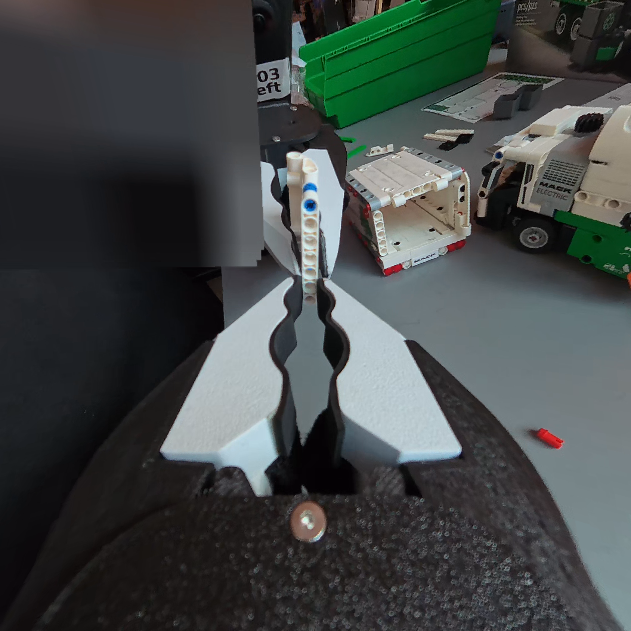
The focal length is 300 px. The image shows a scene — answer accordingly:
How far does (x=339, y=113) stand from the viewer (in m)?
0.502

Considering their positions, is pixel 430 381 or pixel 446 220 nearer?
pixel 430 381

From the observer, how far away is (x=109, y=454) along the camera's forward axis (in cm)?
6.4

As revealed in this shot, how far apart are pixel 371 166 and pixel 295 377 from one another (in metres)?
0.206

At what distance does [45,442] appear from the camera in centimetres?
18.5

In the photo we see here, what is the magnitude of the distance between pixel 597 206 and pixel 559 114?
73 millimetres

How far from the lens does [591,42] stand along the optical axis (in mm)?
368

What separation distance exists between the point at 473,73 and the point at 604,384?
0.575m

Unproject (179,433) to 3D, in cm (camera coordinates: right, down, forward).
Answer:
(-3.0, 2.6, 6.8)

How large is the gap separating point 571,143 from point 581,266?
8.3cm

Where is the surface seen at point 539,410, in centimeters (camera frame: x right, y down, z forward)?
(12.2, 5.2, 16.4)

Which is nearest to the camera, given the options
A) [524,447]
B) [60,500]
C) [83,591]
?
[83,591]

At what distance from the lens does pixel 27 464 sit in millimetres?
175

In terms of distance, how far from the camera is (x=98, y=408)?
0.221 m

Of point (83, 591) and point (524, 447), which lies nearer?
point (83, 591)

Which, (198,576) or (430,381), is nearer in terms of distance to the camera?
(198,576)

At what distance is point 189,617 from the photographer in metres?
0.040

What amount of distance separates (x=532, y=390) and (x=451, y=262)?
11.8 cm

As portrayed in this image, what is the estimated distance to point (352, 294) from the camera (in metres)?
0.260

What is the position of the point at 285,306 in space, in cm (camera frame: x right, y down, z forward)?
(-1.1, -0.3, 11.2)

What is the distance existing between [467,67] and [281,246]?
0.565 m

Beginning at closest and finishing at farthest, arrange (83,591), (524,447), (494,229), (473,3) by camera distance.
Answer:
(83,591) < (524,447) < (494,229) < (473,3)

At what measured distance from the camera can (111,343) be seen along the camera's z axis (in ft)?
0.820
